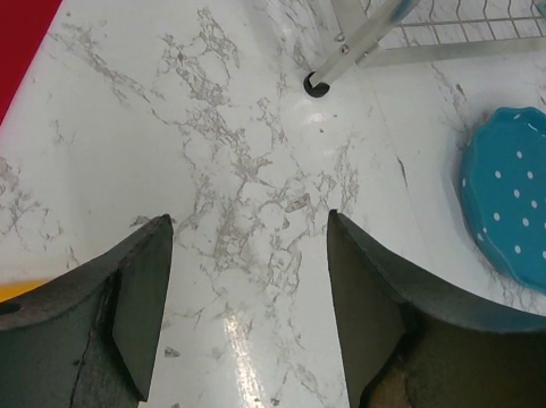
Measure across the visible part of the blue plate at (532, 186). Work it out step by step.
True span: about 18.5 cm
Edge pixels: (535, 109), (535, 288)
Apparent span = 288 - 109 = 179 px
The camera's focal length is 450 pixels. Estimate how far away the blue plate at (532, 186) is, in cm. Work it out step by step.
Distance from the camera = focal length * true span / apparent span = 450 * 18.5 / 179 = 46.5 cm
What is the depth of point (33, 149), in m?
0.302
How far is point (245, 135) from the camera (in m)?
0.362
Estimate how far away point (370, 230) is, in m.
0.379
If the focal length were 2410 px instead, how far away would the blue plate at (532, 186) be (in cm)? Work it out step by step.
Distance from the camera = focal length * true span / apparent span = 2410 * 18.5 / 179 = 249.1 cm
